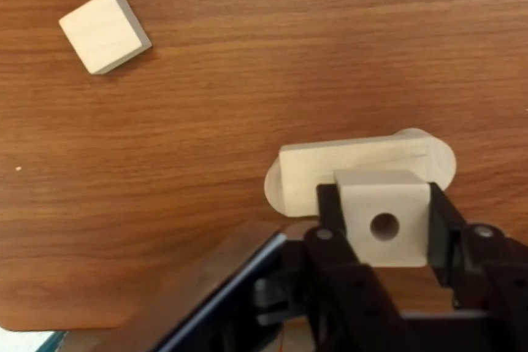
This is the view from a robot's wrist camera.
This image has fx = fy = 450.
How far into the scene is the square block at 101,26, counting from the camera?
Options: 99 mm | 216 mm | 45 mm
216 mm
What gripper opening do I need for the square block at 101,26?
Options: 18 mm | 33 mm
33 mm
